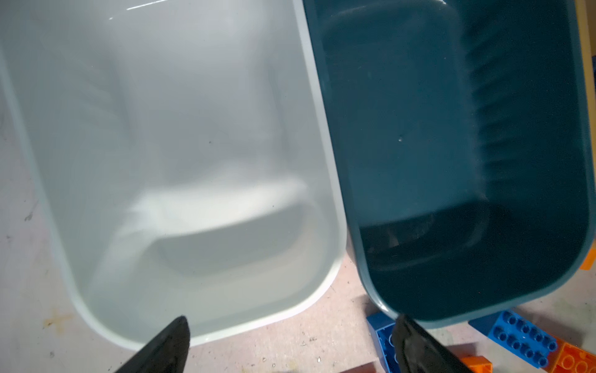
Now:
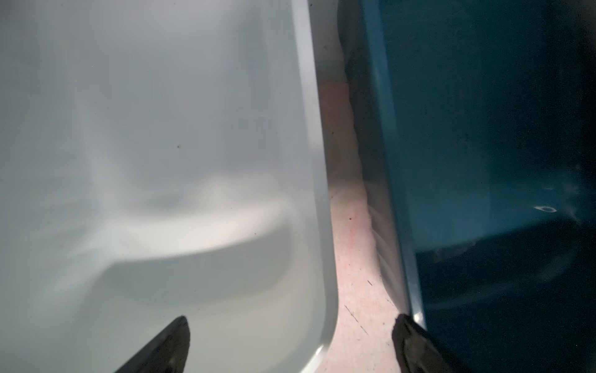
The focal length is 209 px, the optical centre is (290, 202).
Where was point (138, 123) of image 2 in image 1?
[164, 115]
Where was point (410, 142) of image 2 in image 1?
[364, 139]
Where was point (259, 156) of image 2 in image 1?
[253, 144]
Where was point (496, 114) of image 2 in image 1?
[422, 123]
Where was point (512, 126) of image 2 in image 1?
[434, 132]
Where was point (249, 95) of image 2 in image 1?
[248, 100]
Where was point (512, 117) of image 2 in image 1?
[433, 126]
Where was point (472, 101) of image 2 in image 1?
[405, 113]
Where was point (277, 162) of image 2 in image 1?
[266, 149]
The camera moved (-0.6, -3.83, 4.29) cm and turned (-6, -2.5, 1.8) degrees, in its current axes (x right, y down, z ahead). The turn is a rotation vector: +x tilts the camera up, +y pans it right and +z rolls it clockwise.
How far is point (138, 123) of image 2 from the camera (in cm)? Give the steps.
Match in image 1: (164, 115)
Lens distortion: small
With the camera's turn undone = (164, 115) rotated by (6, 2.5, -1.8) degrees = (167, 95)
Disparity in x = 167 - 138 = 29 px
Pixels from centre = 167 - 290 = -123 px
Depth = (focal length · move right - pixels from centre · move ahead) / disparity = (209 · (-0.6) - (-123) · 4.29) / 29 = (-125.4 - (-527.67)) / 29 = 402.27 / 29 = 13.9 cm
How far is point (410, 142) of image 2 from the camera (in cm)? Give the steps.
Match in image 1: (364, 139)
Lens distortion: small
With the camera's turn undone = (364, 139) rotated by (6, 2.5, -1.8) degrees = (375, 110)
Disparity in x = 375 - 410 = -35 px
Pixels from centre = 375 - 290 = 85 px
Depth = (focal length · move right - pixels from centre · move ahead) / disparity = (209 · (-0.6) - 85 · 4.29) / (-35) = (-125.4 - 364.65) / (-35) = -490.05 / (-35) = 14.0 cm
